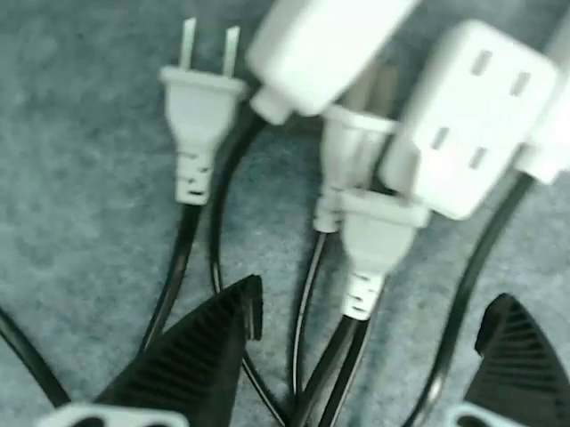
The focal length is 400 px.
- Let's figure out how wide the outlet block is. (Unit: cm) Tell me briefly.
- 3.1 cm wide.
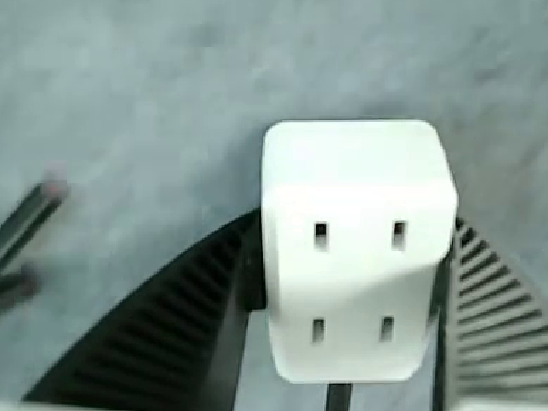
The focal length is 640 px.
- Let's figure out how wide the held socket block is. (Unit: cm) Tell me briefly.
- 3.1 cm wide.
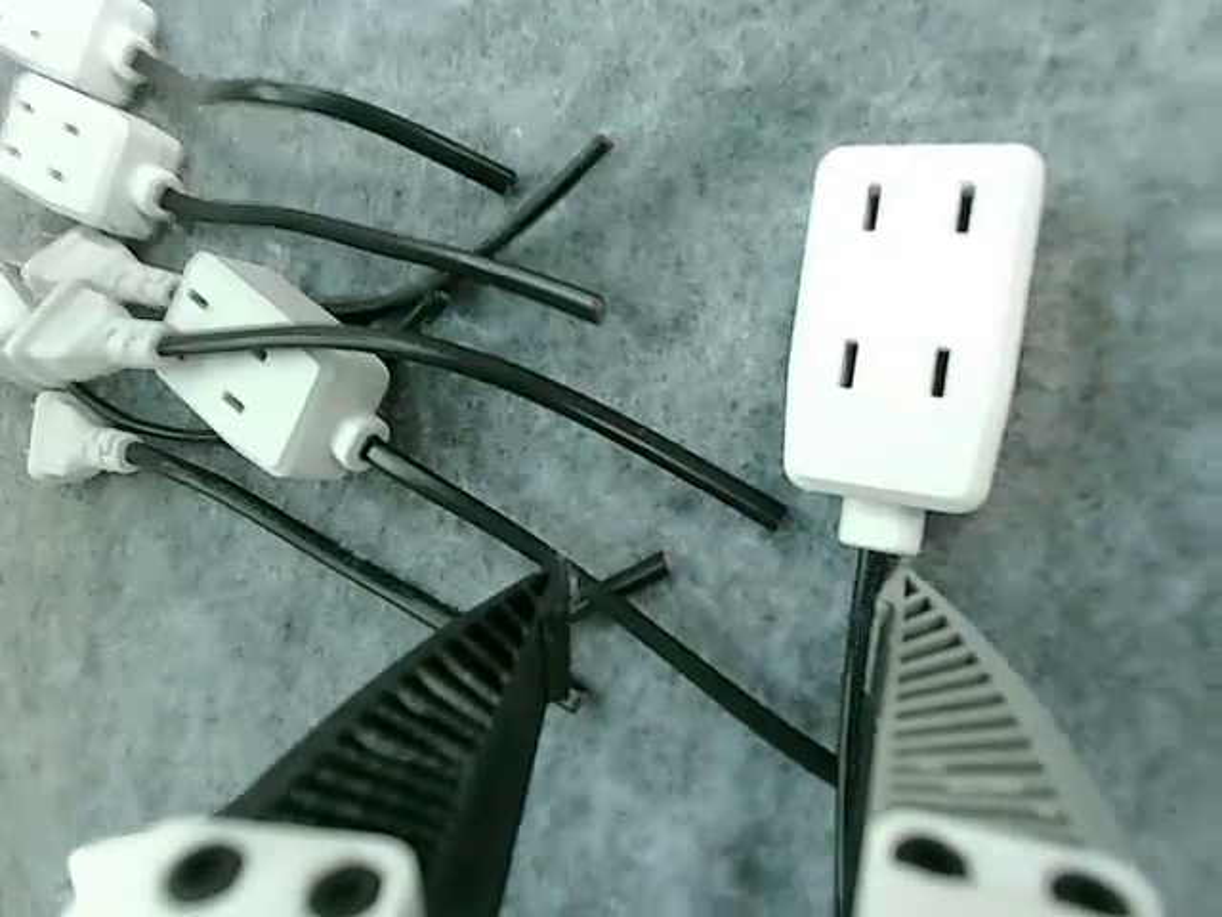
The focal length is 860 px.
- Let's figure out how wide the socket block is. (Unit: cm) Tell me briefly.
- 3.0 cm wide.
